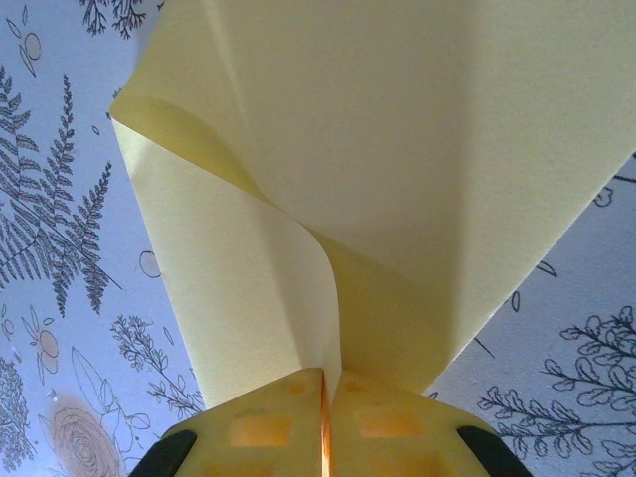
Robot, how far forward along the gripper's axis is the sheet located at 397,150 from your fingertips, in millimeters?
6 millimeters along the approach axis.
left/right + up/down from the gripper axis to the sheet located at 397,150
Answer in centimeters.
The gripper should go 1.4 centimeters to the right and 5.5 centimeters up.
